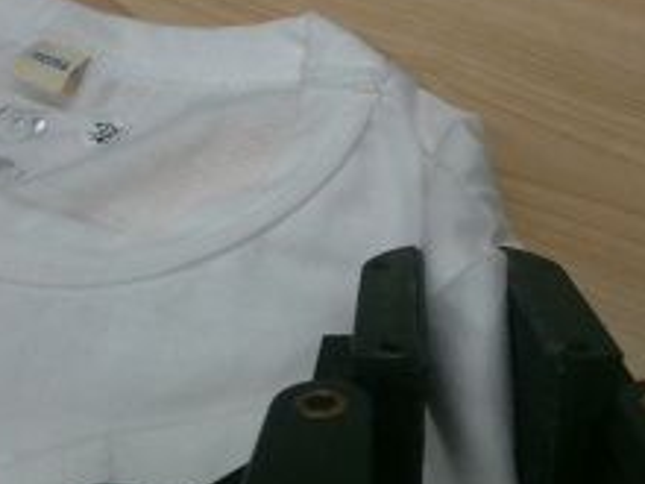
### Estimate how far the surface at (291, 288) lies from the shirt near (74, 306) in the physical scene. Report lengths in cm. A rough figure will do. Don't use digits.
Three centimetres

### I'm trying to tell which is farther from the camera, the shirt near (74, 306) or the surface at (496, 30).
The surface at (496, 30)

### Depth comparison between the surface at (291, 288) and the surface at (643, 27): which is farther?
The surface at (643, 27)

